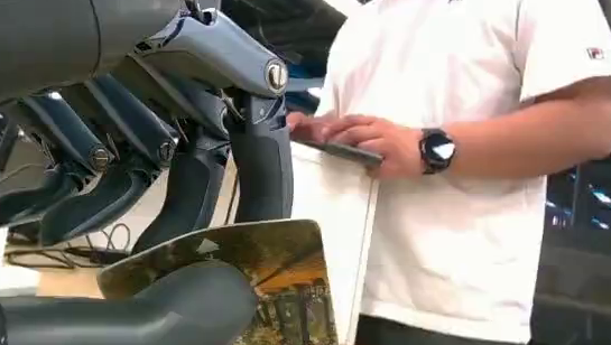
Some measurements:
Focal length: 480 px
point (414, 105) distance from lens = 73 centimeters
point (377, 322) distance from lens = 70 centimeters
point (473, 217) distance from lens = 66 centimeters
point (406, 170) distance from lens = 62 centimeters
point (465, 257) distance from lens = 65 centimeters
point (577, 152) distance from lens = 62 centimeters
